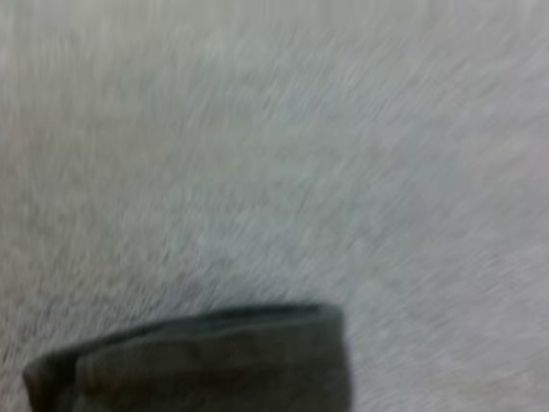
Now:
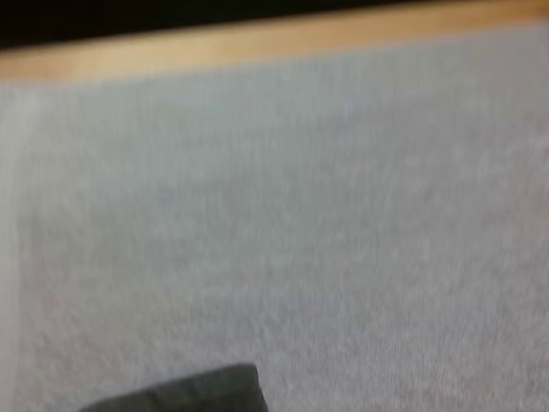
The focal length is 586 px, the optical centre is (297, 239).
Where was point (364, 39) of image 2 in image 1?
out of view
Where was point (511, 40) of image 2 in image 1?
out of view
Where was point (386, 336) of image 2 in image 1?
[531, 280]
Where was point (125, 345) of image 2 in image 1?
[151, 234]
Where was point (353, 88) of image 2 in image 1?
out of view
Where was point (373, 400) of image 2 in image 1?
[497, 373]
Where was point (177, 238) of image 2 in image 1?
[237, 69]
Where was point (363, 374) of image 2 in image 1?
[488, 333]
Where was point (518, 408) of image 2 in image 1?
out of view
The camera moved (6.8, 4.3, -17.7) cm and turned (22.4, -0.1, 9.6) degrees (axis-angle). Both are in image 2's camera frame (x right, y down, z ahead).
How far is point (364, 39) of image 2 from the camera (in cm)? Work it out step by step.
Same point in image 1: out of view, so can't triangulate
Estimated depth ≈ 65.5 cm
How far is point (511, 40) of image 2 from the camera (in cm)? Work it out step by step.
Same point in image 1: out of view, so can't triangulate
Estimated depth ≈ 65.2 cm
